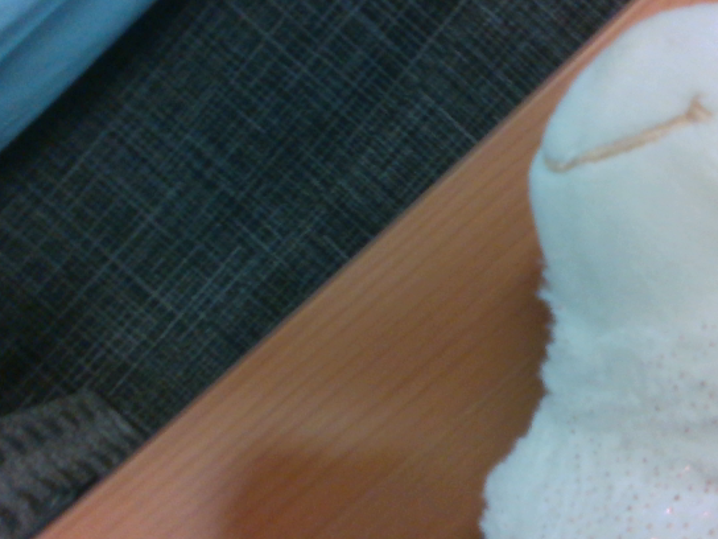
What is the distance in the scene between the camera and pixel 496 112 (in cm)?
55.6

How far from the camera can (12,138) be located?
481 mm

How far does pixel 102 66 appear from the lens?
567mm

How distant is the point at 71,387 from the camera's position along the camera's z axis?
575 mm

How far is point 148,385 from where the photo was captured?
57.3 centimetres

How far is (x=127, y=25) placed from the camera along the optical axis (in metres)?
0.47

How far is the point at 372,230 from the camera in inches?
22.16
